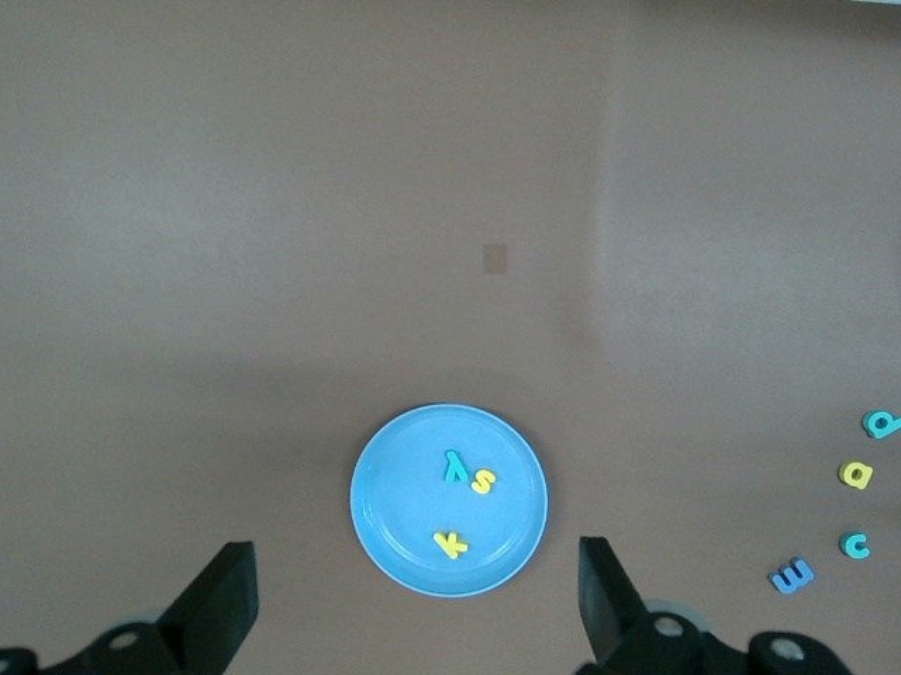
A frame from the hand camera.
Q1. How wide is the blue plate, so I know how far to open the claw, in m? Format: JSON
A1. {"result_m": 0.197}

